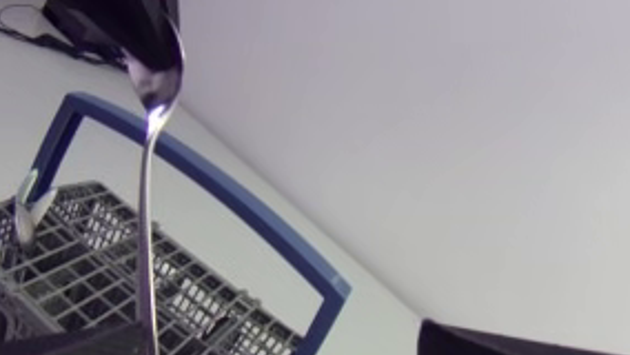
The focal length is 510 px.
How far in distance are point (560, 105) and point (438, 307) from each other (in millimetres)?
370

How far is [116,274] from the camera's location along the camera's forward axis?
301 millimetres

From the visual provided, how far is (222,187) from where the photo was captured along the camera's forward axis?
0.263m

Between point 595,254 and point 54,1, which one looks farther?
point 54,1

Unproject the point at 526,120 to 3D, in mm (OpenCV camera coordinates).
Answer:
(319, -87, 711)

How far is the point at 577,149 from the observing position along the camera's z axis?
2.205ft

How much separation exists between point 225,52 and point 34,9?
1.825 feet

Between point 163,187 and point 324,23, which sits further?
point 324,23

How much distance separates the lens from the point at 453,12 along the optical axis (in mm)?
762

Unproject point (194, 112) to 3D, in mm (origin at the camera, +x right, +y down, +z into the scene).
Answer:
(-253, -139, 1036)

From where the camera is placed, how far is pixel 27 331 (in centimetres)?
24.5

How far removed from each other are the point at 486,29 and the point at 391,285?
44.2 centimetres

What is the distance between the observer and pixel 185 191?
0.722 metres

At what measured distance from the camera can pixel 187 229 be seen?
63.5 cm

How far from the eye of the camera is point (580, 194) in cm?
67.1

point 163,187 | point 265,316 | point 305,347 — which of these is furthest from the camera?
point 163,187

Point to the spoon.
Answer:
(145, 209)

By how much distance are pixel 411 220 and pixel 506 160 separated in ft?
0.601
